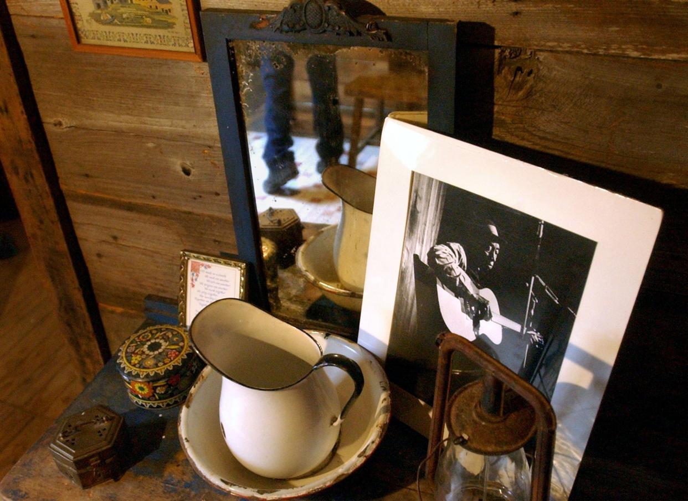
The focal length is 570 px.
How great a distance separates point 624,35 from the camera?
59cm

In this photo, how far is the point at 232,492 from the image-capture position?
66 centimetres

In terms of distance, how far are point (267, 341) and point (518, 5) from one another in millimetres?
496

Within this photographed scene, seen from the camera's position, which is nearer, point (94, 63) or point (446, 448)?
point (446, 448)

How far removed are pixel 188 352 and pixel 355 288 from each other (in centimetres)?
27

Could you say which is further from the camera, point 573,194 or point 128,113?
point 128,113

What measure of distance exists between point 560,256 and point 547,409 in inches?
6.8

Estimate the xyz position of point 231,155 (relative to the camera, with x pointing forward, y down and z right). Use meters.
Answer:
(0.81, -0.13, -0.16)

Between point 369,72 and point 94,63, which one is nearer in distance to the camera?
point 369,72

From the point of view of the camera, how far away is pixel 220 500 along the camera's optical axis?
73cm

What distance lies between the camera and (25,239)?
2.68 metres

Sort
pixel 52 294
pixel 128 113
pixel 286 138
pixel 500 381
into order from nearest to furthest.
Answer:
pixel 500 381 → pixel 286 138 → pixel 128 113 → pixel 52 294

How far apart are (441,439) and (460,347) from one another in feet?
0.55

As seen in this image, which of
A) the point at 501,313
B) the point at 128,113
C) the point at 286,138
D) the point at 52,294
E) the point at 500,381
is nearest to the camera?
the point at 500,381

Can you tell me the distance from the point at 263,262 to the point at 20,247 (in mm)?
2173

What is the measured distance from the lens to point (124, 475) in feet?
2.56

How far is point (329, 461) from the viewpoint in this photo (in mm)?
738

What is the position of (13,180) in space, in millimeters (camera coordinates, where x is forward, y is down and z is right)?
(1112, -135, -642)

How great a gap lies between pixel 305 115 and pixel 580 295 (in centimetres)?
40

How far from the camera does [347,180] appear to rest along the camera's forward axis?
774 millimetres

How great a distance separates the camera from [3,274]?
7.93 feet

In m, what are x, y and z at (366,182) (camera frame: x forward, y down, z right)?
(0.77, -0.09, 0.03)

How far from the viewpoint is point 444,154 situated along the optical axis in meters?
0.62
